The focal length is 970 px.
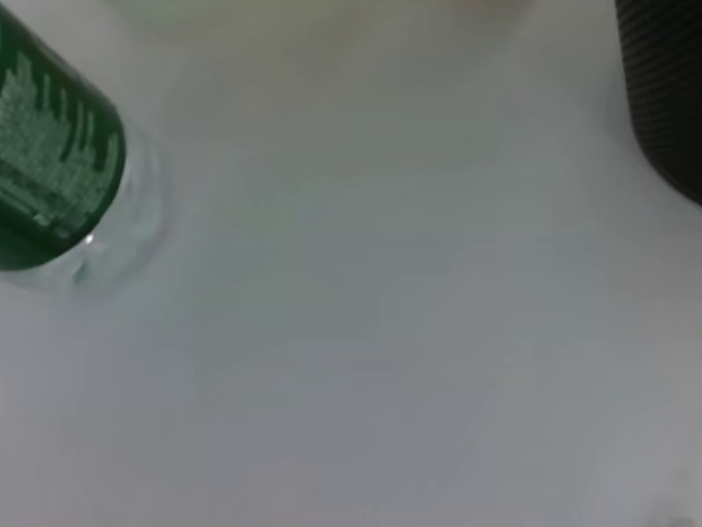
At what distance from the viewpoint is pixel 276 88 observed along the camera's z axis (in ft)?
0.97

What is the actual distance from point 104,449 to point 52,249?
2.24 inches

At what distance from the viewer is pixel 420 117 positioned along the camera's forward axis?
0.904 ft

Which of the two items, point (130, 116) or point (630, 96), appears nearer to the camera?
point (630, 96)

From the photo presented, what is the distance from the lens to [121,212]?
273 mm

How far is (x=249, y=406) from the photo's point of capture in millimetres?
262

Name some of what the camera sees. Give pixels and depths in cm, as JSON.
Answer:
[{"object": "bottle", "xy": [7, 136], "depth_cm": 23.2}]

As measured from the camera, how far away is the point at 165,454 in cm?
26.6

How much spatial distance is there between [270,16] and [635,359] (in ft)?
0.51

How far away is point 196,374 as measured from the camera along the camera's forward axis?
0.889ft

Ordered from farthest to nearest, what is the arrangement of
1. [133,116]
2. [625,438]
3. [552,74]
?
[133,116] > [552,74] > [625,438]

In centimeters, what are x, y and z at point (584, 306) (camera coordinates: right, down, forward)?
(5.9, 1.1, 24.1)

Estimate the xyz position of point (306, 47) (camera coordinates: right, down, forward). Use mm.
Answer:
(-13, -66, 297)

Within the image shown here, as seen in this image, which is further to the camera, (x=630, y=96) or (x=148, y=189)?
(x=148, y=189)

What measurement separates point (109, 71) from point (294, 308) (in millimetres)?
109

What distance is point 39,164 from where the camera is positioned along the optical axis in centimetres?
24.3

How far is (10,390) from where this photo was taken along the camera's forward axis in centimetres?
29.0

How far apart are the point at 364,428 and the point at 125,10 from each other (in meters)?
0.17
